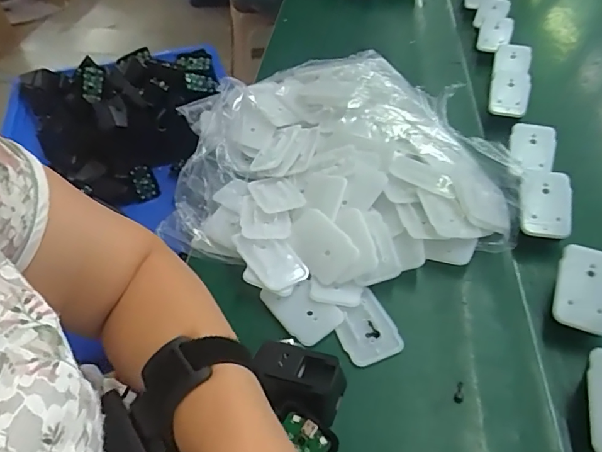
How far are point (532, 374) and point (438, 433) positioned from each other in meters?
0.081

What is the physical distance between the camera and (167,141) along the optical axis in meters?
0.825

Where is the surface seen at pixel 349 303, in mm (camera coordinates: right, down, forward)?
(40, 65, 387)

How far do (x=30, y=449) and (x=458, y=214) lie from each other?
357mm

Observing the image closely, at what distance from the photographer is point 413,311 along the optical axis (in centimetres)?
38.3

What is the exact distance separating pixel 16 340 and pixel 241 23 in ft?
5.117

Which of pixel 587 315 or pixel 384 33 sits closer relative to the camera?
pixel 587 315

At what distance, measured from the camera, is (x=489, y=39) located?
646 mm

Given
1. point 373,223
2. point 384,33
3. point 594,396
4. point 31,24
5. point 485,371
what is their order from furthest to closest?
point 31,24 → point 384,33 → point 373,223 → point 485,371 → point 594,396

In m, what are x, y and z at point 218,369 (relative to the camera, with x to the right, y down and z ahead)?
(-0.044, 0.076, 0.248)

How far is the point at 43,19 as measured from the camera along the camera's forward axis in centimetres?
211.4

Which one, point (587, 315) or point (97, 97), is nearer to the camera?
point (587, 315)

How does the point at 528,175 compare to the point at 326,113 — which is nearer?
the point at 528,175

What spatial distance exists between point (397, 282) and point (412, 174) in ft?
0.387

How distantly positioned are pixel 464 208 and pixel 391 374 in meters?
0.165

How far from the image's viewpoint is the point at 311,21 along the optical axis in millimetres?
917

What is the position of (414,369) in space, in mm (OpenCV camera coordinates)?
(86, 108, 349)

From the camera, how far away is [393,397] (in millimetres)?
337

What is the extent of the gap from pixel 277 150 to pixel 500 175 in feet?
0.722

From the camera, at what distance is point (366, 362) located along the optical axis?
35.6 cm

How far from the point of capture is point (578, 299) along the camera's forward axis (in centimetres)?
35.3

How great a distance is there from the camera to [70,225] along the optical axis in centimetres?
27.8

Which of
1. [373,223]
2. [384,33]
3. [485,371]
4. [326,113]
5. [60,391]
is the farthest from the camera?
[384,33]
